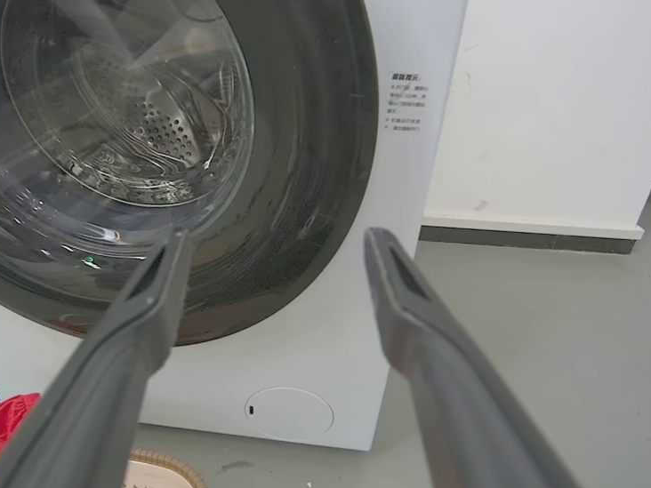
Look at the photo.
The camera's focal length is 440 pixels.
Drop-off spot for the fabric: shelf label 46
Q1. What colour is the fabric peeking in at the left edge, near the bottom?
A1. Red

Q2. Depth estimate for the white washing machine at (414, 8), please.
A2. 32.4 cm

Q3. The white washing machine at (414, 8) from the grey floor at (592, 345), distance?
A3. 77.6 cm

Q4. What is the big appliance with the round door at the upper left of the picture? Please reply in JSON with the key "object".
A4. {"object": "washing machine"}

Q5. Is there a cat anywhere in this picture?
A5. No, there isn't.

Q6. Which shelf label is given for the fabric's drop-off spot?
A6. The fabric's drop-off spot is shelf label 46.

